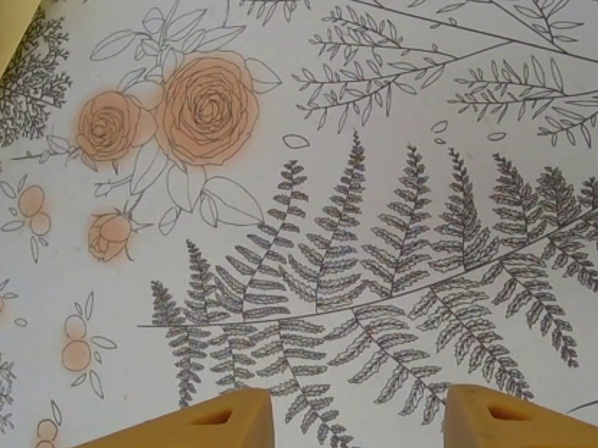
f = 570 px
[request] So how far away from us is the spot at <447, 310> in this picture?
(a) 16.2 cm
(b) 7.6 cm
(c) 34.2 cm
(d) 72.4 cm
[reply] (a) 16.2 cm
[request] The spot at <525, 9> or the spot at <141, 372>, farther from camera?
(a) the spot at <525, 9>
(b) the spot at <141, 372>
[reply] (b) the spot at <141, 372>
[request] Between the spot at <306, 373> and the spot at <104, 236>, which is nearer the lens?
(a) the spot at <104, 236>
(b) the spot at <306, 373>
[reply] (b) the spot at <306, 373>
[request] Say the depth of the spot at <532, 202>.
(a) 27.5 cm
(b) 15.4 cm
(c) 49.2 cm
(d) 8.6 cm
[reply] (b) 15.4 cm
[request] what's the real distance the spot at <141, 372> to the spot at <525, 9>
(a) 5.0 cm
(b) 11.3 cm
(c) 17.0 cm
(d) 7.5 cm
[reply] (c) 17.0 cm
